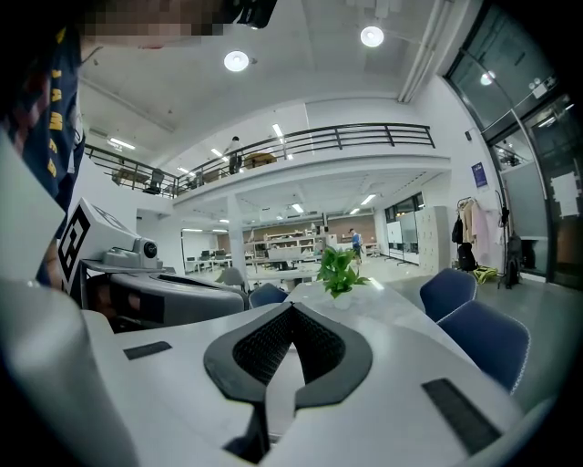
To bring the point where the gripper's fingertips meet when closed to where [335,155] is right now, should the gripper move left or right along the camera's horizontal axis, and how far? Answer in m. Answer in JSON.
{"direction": "right", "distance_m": 0.861}

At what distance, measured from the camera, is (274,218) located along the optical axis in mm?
2823

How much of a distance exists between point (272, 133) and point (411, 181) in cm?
538.0

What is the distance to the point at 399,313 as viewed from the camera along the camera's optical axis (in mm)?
456

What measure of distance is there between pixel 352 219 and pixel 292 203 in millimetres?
2924

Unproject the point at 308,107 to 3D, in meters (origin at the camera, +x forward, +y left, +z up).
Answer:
(2.942, -0.429, 3.494)

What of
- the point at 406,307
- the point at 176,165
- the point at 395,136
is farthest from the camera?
the point at 176,165

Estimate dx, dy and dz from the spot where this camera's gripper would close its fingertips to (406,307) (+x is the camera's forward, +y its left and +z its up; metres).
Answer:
(0.367, -0.524, -0.276)

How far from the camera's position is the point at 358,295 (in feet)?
2.398

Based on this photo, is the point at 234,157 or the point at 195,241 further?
the point at 195,241

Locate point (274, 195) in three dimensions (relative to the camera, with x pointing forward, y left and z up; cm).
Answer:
(419.1, 56.2, 123.9)

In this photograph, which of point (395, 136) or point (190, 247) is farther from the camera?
point (190, 247)

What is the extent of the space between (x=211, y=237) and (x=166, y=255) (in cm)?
250.9

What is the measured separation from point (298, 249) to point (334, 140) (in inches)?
101.66

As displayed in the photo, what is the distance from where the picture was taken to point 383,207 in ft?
17.746

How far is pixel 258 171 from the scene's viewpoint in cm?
277.9

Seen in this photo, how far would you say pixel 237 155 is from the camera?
3235 mm

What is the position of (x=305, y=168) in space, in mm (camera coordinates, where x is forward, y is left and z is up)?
(2653, -267, 1374)

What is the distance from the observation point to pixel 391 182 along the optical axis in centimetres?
357.1

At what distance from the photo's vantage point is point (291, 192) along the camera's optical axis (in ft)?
13.411

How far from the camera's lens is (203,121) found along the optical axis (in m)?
3.123

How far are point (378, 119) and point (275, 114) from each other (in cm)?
338.9

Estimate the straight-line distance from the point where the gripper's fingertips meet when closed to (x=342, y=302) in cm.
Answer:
60.4

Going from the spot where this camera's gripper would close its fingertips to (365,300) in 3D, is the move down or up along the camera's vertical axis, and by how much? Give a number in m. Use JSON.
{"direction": "down", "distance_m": 0.295}

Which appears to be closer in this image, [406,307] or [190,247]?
[406,307]

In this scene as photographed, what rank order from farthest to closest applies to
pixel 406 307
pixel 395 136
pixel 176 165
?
pixel 176 165 > pixel 395 136 > pixel 406 307

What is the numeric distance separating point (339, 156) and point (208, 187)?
315.9 cm
